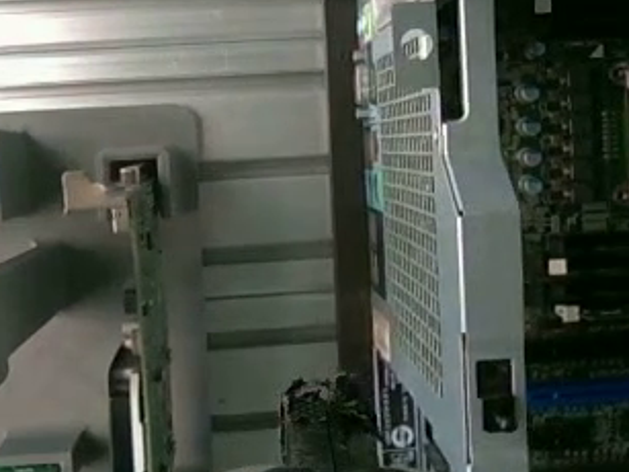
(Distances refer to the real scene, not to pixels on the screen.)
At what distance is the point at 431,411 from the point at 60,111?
0.703ft

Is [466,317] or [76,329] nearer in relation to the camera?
[466,317]

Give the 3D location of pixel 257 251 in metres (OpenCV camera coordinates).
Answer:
(-0.027, 0.007, 0.382)

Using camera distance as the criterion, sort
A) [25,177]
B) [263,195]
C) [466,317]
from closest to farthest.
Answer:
[466,317] → [25,177] → [263,195]

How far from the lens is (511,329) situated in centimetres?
21.9

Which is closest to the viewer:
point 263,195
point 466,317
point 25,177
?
point 466,317

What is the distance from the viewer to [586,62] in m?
0.37

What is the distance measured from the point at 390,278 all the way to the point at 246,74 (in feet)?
0.40

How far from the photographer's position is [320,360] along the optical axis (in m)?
0.39

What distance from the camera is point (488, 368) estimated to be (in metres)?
0.22

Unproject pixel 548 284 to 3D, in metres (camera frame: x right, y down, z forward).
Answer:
(0.104, 0.021, 0.367)

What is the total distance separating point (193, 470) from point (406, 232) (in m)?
0.17

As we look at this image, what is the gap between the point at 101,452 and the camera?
379 mm

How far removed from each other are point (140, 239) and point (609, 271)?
0.21 meters

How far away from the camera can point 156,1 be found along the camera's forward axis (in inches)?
14.39

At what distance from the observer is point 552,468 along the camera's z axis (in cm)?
38.6

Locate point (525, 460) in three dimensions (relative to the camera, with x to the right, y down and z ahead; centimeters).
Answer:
(5.7, 6.0, 22.3)

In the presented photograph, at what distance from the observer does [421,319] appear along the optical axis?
0.890ft

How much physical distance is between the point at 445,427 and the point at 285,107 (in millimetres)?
182

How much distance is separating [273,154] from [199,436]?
0.14 m

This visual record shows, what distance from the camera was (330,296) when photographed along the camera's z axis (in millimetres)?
386

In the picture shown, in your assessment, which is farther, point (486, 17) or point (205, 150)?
point (205, 150)
